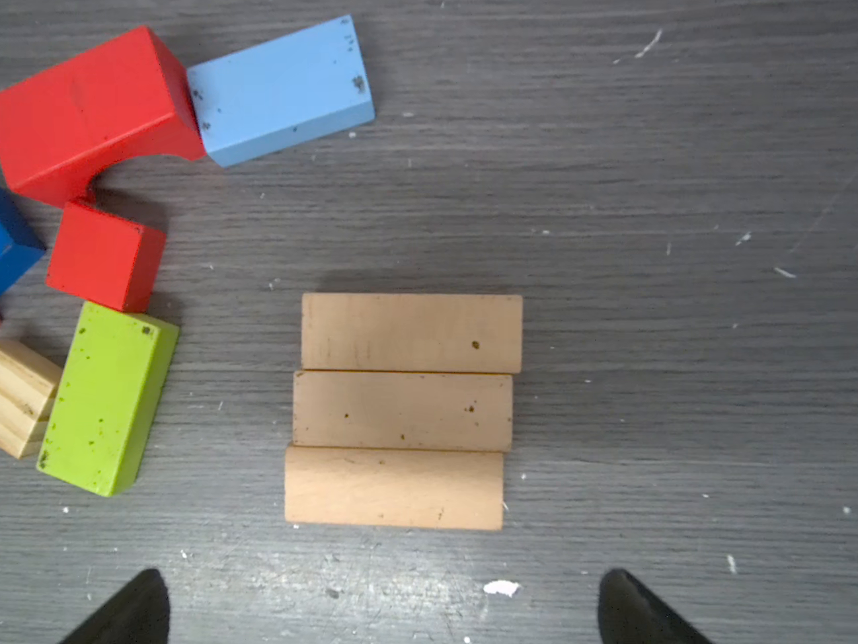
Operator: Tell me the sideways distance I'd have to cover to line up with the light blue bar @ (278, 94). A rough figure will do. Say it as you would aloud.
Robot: Left by four centimetres
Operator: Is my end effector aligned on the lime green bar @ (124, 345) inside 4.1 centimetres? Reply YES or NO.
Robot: NO
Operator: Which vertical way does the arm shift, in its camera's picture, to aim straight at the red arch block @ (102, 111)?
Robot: Up
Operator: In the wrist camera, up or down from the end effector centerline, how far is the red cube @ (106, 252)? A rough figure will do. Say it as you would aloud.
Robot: Up by four centimetres
